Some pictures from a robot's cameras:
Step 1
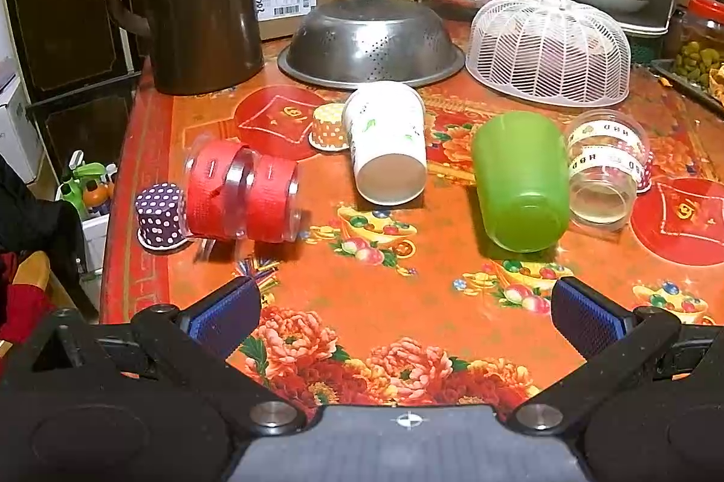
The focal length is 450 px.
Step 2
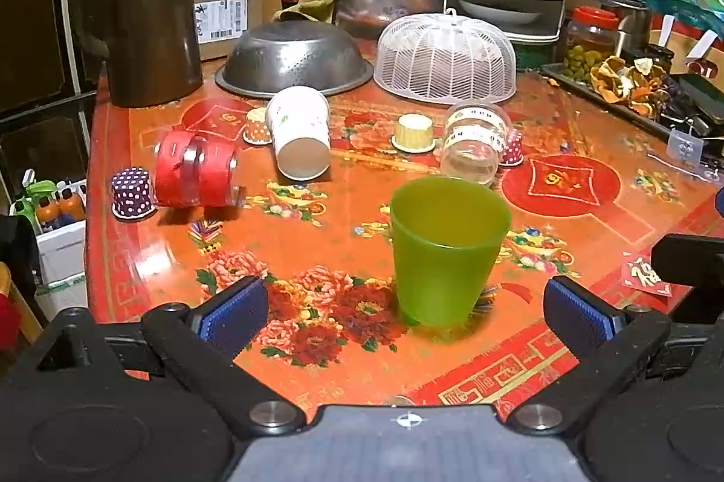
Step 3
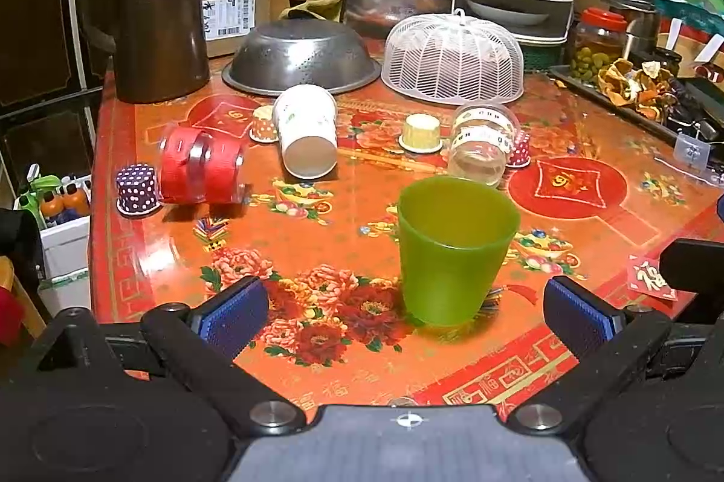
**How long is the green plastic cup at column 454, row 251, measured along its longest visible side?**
0.100 m

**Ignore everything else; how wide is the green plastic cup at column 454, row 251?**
0.063 m

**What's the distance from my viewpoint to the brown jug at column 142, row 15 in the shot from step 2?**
0.508 m

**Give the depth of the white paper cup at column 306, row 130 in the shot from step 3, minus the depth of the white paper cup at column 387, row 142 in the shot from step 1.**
0.092 m

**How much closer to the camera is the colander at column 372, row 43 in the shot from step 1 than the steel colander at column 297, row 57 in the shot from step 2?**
0.097 m

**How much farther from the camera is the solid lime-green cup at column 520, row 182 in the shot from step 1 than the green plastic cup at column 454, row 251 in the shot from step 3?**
0.038 m

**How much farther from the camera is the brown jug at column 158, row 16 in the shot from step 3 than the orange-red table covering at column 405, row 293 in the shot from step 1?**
0.247 m

